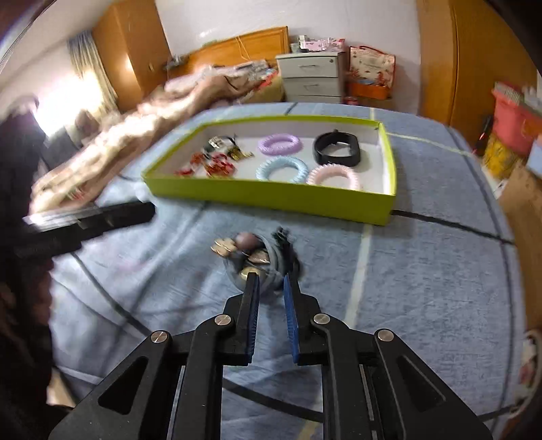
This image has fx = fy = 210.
Query: How far is it from the desk at pixel (x=423, y=271) over to the spot at pixel (x=132, y=82), in centimetres?
Result: 262.3
Query: What's the depth to the desk at pixel (x=423, y=271), in centimetres?
Result: 11.8
Query: Between the spot at pixel (x=319, y=88) and the spot at pixel (x=132, y=253), how far is it, in centimetres?
Result: 135.9
Query: When you look at this picture and think about how far things are from the camera, which would you say is nearer, the spot at pixel (x=310, y=399) or the spot at pixel (x=432, y=140)?
Result: spot at pixel (x=310, y=399)
Query: Q: distance between the spot at pixel (x=389, y=198) and the spot at pixel (x=183, y=115), in centimetres?
Result: 85.5
Query: which of the spot at pixel (x=132, y=253) and the spot at pixel (x=319, y=88) does the camera see from farther away
Result: spot at pixel (x=319, y=88)
Query: What's the depth of the spot at pixel (x=389, y=198) in this frame, in centimetres?
Result: 13.0
Query: Depth to the spot at pixel (x=183, y=115), please. I need it in centimetres.
Result: 71.8
